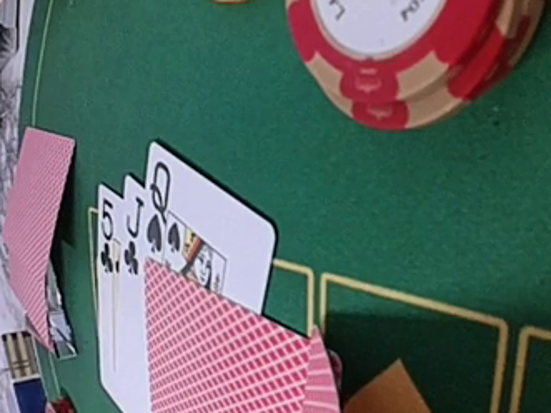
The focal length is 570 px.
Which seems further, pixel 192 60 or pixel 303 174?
pixel 192 60

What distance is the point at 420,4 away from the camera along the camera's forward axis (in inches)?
2.81

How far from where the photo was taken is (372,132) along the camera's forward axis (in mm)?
102

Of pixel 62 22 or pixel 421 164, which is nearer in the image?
pixel 421 164

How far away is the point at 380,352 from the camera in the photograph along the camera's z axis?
0.104 metres

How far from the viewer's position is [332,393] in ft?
0.341

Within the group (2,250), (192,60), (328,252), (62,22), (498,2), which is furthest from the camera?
(2,250)

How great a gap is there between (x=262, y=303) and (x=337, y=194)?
0.037 m

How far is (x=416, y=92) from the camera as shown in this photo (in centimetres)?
7.4

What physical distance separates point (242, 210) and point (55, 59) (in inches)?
6.45

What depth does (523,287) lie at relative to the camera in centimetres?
8.0

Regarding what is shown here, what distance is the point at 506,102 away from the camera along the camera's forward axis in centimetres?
8.0

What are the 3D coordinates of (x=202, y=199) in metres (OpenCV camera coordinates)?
(-0.019, -0.002, 0.149)

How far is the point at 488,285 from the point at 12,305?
0.390 metres

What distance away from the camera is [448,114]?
0.248 ft

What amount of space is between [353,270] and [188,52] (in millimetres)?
79

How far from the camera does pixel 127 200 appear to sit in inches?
7.44

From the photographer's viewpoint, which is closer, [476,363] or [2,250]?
[476,363]

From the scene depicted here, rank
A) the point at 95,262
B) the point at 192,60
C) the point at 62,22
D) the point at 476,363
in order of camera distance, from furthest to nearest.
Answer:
the point at 62,22, the point at 95,262, the point at 192,60, the point at 476,363

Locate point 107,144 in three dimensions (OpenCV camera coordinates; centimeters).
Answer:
(-6.1, -2.3, 20.1)

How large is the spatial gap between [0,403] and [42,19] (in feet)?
1.421

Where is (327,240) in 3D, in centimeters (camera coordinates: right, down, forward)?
(1.0, 0.7, 11.3)

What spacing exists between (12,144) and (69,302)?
14.0 centimetres
